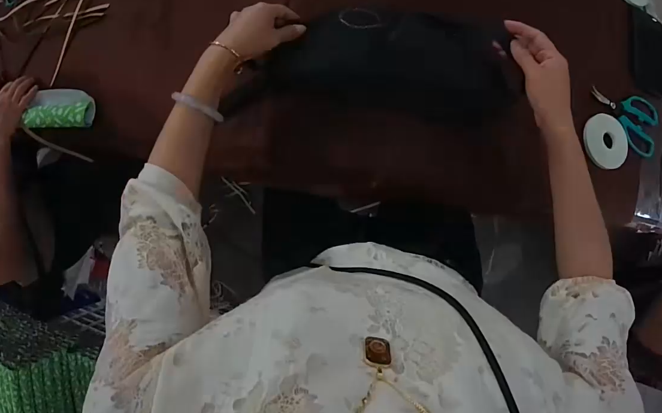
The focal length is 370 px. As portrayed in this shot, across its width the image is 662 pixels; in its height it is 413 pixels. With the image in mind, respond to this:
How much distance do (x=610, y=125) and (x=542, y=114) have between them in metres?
0.199

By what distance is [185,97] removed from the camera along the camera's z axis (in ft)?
1.167

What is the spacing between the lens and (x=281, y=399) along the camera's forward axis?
18.5 cm

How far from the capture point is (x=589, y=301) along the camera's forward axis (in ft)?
0.966

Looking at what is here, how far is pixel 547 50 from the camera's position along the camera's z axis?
1.088ft

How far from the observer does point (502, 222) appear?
118.2 centimetres

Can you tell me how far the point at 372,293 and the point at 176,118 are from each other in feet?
0.867

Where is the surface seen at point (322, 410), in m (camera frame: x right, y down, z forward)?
(-0.006, 0.113, 0.183)

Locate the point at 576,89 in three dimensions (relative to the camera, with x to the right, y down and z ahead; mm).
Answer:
(366, -184, 446)

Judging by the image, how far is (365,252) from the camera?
1.317ft

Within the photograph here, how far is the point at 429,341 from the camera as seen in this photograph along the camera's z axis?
0.788 ft

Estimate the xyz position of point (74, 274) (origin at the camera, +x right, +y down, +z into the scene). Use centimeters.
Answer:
(-69.1, 16.9, 79.7)

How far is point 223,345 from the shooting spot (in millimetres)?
219

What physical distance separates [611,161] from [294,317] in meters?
0.498

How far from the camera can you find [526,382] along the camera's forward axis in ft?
0.639

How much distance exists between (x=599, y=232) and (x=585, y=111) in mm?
206
